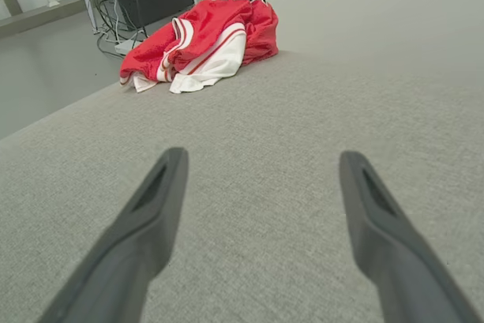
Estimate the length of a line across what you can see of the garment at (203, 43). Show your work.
Physical span ≈ 21.7 cm
Edge pixels: (123, 83), (273, 10)
Span in the image = √((273 - 123)² + (83 - 10)²) = 167 px
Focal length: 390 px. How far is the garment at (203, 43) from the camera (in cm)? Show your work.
Distance = focal length × physical span / span in the image = 390 × 21.7 / 167 = 50.7 cm
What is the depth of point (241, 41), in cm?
47.0
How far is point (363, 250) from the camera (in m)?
0.083
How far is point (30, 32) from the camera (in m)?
2.616
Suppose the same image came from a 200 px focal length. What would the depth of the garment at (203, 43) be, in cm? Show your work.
Distance = focal length × physical span / span in the image = 200 × 21.7 / 167 = 26.0 cm
